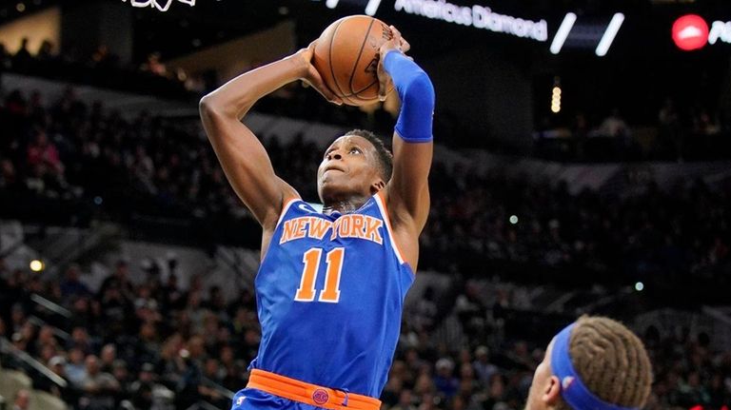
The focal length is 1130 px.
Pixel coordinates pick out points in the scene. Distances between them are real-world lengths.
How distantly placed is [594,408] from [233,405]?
6.21 feet

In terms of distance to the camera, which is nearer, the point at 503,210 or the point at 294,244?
the point at 294,244

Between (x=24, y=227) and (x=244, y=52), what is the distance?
516 inches

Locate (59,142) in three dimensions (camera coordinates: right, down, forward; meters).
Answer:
(-4.37, -0.90, 16.19)

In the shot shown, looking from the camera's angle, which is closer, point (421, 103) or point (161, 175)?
point (421, 103)

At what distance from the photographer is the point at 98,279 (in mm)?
16390

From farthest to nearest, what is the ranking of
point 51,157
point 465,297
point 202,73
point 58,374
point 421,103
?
point 202,73, point 465,297, point 51,157, point 58,374, point 421,103

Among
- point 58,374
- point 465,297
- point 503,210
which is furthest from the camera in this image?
point 503,210

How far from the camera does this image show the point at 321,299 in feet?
13.1

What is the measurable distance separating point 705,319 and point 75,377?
14.2 metres

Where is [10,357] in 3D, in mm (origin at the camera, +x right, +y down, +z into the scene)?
(-3577, 1536, 11421)

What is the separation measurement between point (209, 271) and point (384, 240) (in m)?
14.1

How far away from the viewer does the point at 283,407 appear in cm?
386

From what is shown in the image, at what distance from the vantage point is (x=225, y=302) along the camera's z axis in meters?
15.5

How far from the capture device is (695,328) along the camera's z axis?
2166cm

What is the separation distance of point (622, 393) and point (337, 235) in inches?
74.5

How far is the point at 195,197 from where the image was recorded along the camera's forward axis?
17.5 m

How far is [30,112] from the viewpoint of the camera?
1663 centimetres

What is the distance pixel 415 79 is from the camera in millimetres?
3988

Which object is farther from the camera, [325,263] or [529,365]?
[529,365]

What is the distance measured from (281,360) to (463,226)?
1773 centimetres

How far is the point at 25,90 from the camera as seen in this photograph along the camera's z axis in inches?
745

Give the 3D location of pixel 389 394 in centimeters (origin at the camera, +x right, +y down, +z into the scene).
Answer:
(29, 225, 1347)
